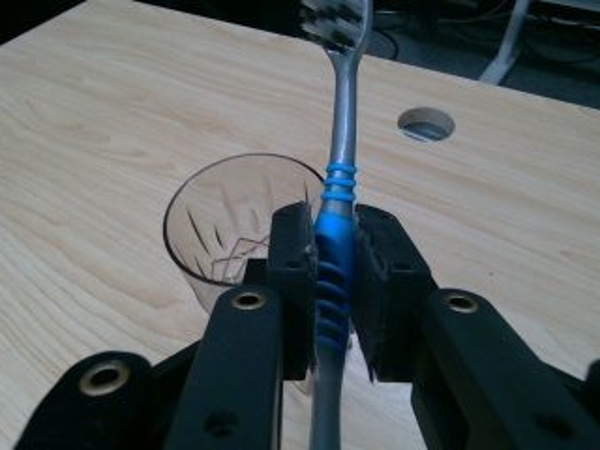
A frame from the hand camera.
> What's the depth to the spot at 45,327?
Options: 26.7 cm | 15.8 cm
26.7 cm
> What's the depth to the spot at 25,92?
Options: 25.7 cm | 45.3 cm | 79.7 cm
45.3 cm
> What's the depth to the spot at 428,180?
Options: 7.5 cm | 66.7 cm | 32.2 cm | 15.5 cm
32.2 cm
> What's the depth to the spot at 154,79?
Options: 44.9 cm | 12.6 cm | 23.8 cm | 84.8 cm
44.9 cm
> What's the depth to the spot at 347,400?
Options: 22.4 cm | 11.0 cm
22.4 cm
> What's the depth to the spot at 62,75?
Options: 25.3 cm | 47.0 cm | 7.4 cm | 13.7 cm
47.0 cm
